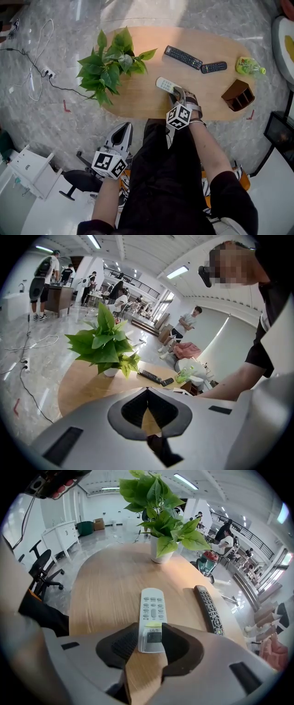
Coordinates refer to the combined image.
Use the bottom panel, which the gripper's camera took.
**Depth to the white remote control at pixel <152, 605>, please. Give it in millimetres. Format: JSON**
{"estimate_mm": 153}

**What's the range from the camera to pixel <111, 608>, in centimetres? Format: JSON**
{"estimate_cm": 14.2}

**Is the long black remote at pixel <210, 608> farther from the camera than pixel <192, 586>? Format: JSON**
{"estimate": false}

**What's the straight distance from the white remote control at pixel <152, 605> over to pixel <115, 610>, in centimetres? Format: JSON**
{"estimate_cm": 8.3}

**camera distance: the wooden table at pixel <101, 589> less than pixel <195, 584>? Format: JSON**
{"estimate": true}

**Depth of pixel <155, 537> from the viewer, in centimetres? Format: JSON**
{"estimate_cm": 19.3}

